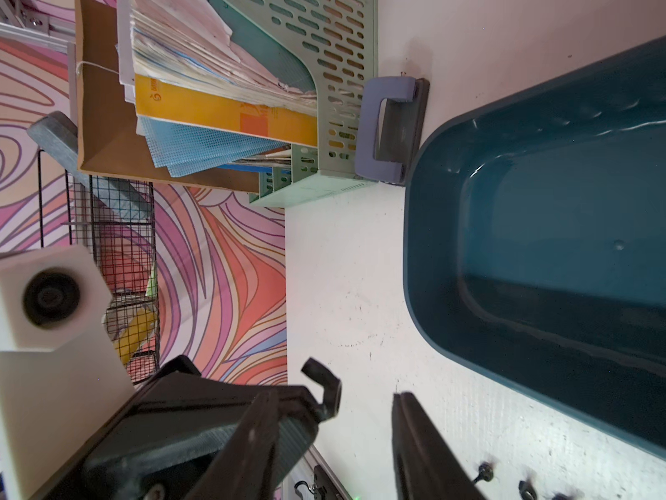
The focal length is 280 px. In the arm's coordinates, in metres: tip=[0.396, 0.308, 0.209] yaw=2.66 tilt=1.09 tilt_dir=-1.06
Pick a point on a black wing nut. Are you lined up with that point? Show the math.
Black wing nut: pixel (329, 385)
Spot straight below the gripper: (575, 334)
Offset right in the image ≈ -0.024 m
Offset up in the image ≈ -0.002 m
Image right, in the arm's axes = (cos(yaw), sin(yaw)) = (cos(2.66), sin(2.66)) = (-0.886, 0.463)
Image up, in the arm's axes = (-sin(yaw), cos(yaw)) = (-0.463, -0.886)
Move = offset right · image right + offset up · image up = -0.024 · (-0.886, 0.463) + (-0.002) · (-0.463, -0.886) = (0.022, -0.009) m
Goal = tip + move = (0.396, 0.308) + (0.022, -0.009) = (0.418, 0.299) m
Length of the move = √(0.022² + (-0.009)²) = 0.024 m
Lined up (within 0.02 m)? 0.024 ≥ 0.02, so no
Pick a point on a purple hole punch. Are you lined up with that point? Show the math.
Purple hole punch: pixel (391, 130)
Spot straight below the gripper: (575, 334)
Offset right in the image ≈ -0.166 m
Offset up in the image ≈ 0.194 m
Image right, in the arm's axes = (cos(yaw), sin(yaw)) = (cos(2.66), sin(2.66)) = (-0.886, 0.463)
Image up, in the arm's axes = (-sin(yaw), cos(yaw)) = (-0.463, -0.886)
Move = offset right · image right + offset up · image up = -0.166 · (-0.886, 0.463) + 0.194 · (-0.463, -0.886) = (0.057, -0.249) m
Goal = tip + move = (0.396, 0.308) + (0.057, -0.249) = (0.453, 0.059) m
Length of the move = √(0.057² + (-0.249)²) = 0.255 m
Lined up (within 0.02 m)? 0.255 ≥ 0.02, so no
